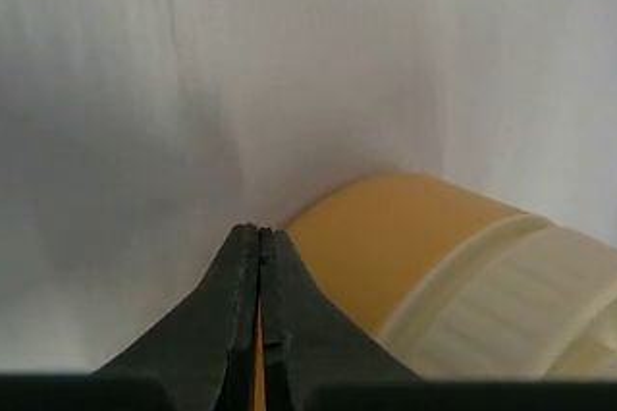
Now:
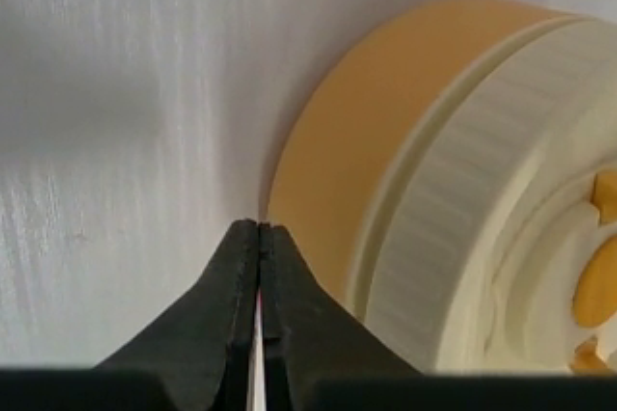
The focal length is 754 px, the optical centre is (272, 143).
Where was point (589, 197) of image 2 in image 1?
out of view
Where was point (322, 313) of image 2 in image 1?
on the gripper
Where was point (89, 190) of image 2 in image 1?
out of view
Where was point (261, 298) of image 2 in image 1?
on the gripper
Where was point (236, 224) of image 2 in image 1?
on the gripper
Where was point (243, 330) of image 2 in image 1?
on the gripper
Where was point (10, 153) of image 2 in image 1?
out of view
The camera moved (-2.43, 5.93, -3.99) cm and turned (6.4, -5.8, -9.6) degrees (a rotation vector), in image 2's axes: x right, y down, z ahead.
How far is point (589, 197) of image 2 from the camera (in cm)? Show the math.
Same point in image 1: out of view, so can't triangulate
Depth ≈ 16.6 cm
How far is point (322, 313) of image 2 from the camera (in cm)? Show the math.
Same point in image 1: it moves with the camera, so can't triangulate
Depth ≈ 9.6 cm
